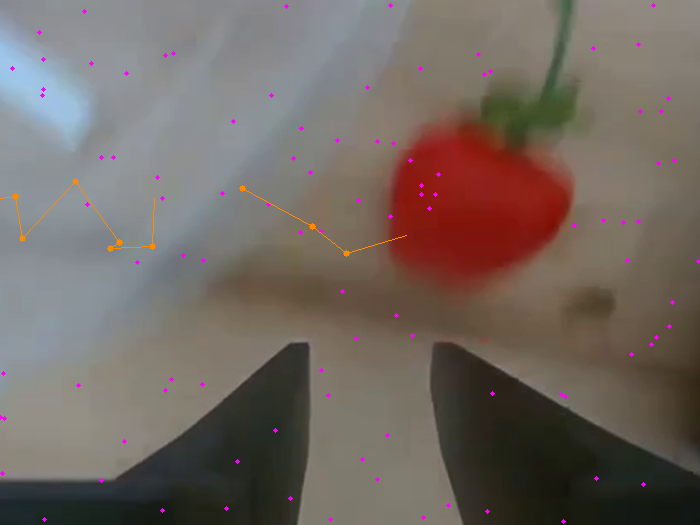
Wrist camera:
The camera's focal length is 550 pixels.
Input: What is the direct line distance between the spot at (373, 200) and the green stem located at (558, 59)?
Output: The spot at (373, 200) and the green stem located at (558, 59) sit about 6.0 centimeters from each other.
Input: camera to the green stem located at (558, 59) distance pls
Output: The green stem located at (558, 59) sits 14.2 centimeters from the camera.
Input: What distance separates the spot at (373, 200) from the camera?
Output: The spot at (373, 200) has a depth from the camera of 14.3 centimeters.
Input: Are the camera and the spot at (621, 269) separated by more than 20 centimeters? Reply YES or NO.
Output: NO
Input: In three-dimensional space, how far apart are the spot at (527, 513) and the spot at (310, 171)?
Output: The vector from the spot at (527, 513) to the spot at (310, 171) has a length of 9.7 centimeters.
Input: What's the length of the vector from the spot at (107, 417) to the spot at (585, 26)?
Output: A string stretched from the spot at (107, 417) to the spot at (585, 26) would measure 16.4 centimeters.
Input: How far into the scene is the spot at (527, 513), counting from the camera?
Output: The scene depth at the spot at (527, 513) is 6.8 centimeters.
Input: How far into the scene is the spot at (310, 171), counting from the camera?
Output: The z-distance from the camera to the spot at (310, 171) is 14.1 centimeters.
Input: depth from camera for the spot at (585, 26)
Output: The estimated depth of the spot at (585, 26) from the camera is 14.1 centimeters.
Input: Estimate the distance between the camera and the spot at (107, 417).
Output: Looking through the camera, the spot at (107, 417) is about 14.7 centimeters away.
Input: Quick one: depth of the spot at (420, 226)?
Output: In this image, the depth of the spot at (420, 226) is roughly 13.3 centimeters.
